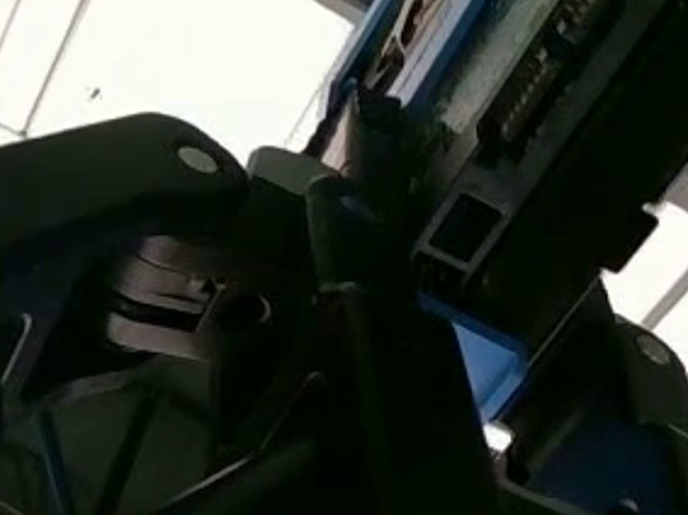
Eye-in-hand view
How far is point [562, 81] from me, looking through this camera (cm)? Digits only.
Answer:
11.0
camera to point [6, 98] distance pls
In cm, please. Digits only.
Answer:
43.3
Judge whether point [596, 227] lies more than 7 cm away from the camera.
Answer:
Yes
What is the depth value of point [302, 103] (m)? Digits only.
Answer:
0.422
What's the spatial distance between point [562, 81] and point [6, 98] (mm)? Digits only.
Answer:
371
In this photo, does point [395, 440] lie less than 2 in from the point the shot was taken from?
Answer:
No
